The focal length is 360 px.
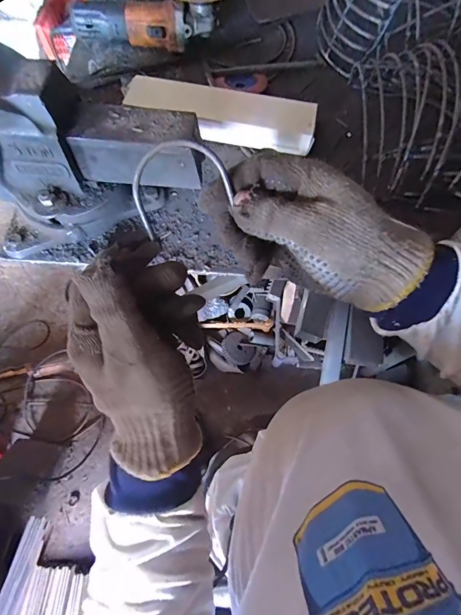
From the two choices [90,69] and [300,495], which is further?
[90,69]

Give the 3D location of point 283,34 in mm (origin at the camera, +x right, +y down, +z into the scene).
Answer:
(101, -522, 684)

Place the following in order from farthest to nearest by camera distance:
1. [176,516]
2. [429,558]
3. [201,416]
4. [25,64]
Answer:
[201,416], [25,64], [176,516], [429,558]

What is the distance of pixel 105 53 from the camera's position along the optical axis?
668mm

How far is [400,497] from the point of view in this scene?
217 mm

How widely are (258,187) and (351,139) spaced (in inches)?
18.17

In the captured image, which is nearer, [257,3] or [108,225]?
[108,225]

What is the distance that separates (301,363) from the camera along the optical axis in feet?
4.009

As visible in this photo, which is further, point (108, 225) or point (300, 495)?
point (108, 225)

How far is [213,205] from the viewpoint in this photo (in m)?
0.233

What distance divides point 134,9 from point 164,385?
2.294ft

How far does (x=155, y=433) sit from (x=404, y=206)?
49.8 centimetres

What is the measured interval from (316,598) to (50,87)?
50.6 centimetres

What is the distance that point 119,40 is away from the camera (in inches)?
25.76

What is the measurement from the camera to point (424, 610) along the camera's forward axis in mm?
157

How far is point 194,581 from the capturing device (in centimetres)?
25.5

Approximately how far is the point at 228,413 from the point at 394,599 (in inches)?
45.94

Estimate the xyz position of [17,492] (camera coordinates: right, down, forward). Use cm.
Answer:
(-62.7, 54.6, 103.3)

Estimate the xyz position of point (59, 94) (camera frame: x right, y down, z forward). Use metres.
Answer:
(-0.195, -0.242, 0.401)

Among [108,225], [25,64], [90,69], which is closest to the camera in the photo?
[25,64]

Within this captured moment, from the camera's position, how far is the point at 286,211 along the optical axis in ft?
0.735

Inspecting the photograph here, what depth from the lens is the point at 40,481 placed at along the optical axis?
1091 mm

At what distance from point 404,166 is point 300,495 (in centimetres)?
45.0
